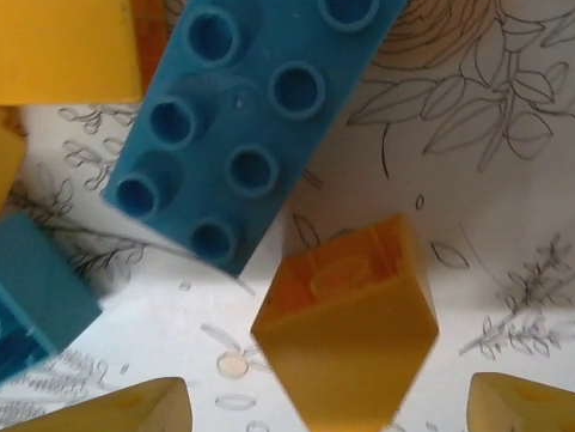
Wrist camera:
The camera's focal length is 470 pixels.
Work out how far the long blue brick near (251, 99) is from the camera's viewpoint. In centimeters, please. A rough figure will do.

Maybe 8 centimeters.

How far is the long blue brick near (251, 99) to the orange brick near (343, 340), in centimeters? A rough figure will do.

Best guess: 4 centimeters.

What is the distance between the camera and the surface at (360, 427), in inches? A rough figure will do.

3 inches or so.

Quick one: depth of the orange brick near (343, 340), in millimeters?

Looks like 81 millimeters.

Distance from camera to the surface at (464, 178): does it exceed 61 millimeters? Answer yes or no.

yes

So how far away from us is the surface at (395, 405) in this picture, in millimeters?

84 millimeters, roughly.

